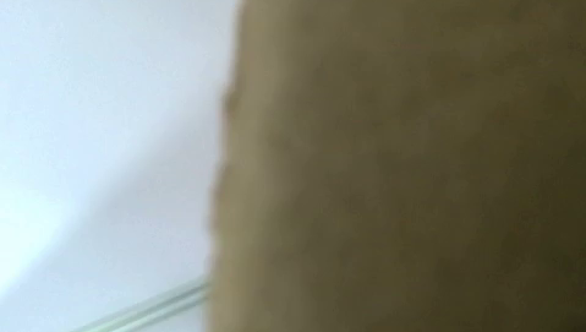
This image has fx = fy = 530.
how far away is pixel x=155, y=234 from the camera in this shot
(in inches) around 27.8 inches
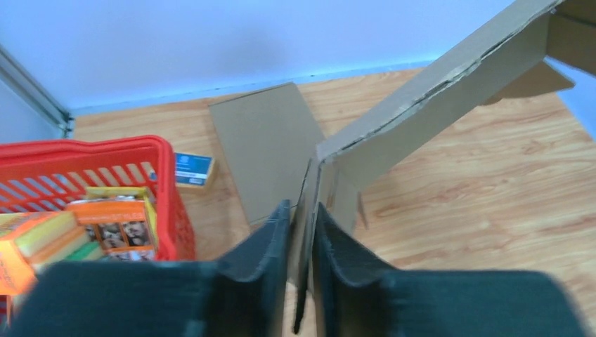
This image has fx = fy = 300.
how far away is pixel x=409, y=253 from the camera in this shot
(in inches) around 21.1 inches
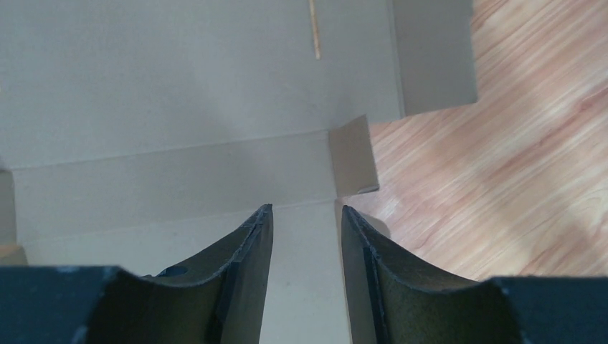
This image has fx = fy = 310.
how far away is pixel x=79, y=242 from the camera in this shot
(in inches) around 10.0 inches
